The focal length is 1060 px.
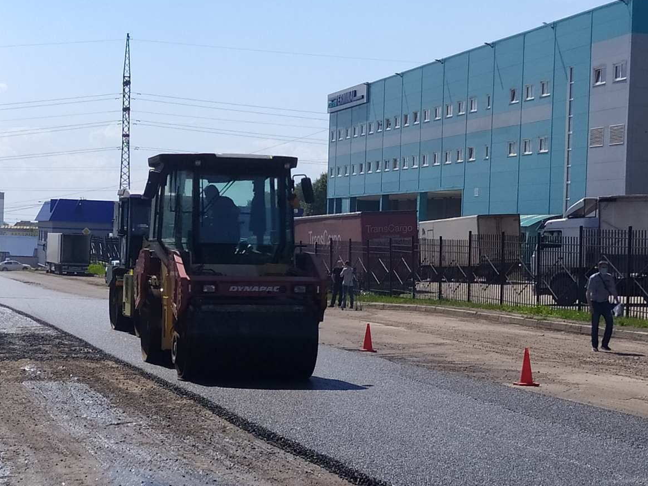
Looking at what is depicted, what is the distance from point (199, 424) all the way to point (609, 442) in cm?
406

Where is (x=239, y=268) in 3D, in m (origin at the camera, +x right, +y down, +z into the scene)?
(-1.18, 0.36, 14.68)

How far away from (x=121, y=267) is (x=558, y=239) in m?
16.9

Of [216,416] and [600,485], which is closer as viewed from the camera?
[600,485]

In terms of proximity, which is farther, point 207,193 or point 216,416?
point 207,193

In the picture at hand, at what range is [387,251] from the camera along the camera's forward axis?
41.9m

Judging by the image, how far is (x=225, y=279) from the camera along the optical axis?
13.7 meters

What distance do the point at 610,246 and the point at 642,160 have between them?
22.8m

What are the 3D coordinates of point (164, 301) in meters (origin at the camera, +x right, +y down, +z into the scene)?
(-2.24, 0.82, 14.96)

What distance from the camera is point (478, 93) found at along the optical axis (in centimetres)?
6500

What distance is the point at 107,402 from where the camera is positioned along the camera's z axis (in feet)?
39.4

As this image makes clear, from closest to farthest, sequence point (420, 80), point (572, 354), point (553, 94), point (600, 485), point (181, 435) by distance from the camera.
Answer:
point (600, 485)
point (181, 435)
point (572, 354)
point (553, 94)
point (420, 80)

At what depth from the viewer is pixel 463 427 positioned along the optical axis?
35.3 ft

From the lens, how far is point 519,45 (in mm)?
60836

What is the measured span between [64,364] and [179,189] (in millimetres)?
3119

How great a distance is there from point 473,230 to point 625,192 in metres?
10.1

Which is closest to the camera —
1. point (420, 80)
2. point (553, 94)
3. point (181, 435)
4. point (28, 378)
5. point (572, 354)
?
point (181, 435)

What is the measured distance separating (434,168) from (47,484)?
63323 mm

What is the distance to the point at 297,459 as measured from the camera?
29.8ft

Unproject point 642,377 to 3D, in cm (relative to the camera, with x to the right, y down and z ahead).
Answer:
(495, 209, 1630)

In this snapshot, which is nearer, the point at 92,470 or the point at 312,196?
the point at 92,470

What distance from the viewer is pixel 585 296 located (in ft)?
99.0

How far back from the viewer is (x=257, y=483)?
8.16 metres
